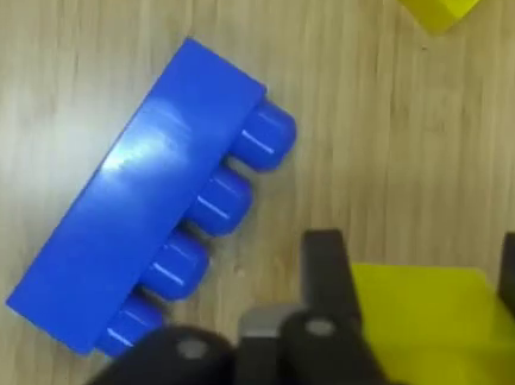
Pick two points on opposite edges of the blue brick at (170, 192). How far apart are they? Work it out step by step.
Actual size ≈ 12.5 cm
Edges: (66, 345), (249, 77)
Size in the image = √((249 − 66)² + (345 − 77)²) = 325 px
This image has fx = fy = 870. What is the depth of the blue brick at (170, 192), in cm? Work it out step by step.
Depth = focal length × actual size ÷ size in the image = 870 × 12.5 ÷ 325 = 33.5 cm
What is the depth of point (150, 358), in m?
0.12
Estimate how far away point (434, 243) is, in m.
0.38
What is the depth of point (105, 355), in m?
0.37
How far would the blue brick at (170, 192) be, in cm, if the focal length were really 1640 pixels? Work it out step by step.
Depth = focal length × actual size ÷ size in the image = 1640 × 12.5 ÷ 325 = 63.1 cm
